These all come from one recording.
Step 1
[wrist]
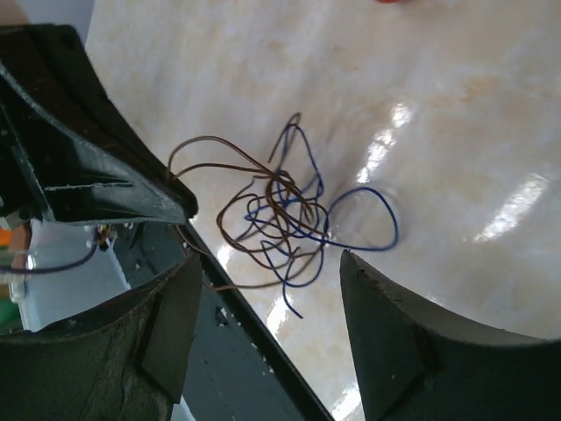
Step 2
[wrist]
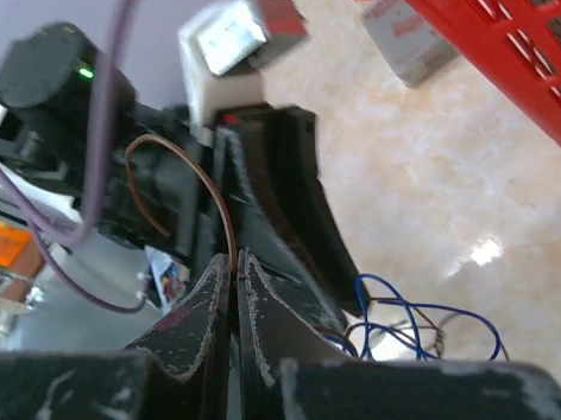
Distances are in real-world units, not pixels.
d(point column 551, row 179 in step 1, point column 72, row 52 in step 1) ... 9.6 inches
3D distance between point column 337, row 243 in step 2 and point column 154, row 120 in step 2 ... 5.1 inches
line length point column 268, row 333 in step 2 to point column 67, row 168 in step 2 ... 9.4 inches
